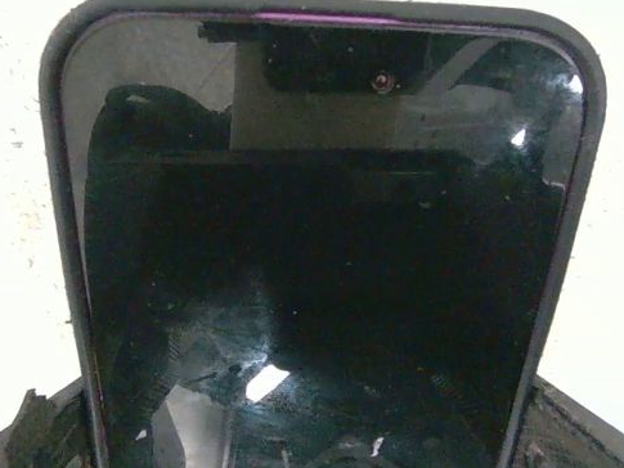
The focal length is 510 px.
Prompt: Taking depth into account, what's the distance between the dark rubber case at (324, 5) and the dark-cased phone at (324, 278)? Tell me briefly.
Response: That's roughly 0.039m.

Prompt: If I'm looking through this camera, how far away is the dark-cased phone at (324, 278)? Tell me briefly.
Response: Around 0.078m.

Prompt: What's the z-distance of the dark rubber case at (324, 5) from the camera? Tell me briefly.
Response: Estimated at 0.067m.

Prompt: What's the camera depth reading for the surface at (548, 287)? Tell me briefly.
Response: 0.082m from the camera.

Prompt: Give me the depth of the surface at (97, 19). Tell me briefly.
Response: The camera is 0.067m from the surface at (97, 19).

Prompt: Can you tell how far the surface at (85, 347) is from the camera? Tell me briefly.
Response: That's 0.083m.

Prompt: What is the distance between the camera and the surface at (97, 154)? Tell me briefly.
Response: Somewhere near 0.071m.

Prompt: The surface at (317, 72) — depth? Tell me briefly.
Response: It's about 0.067m away.

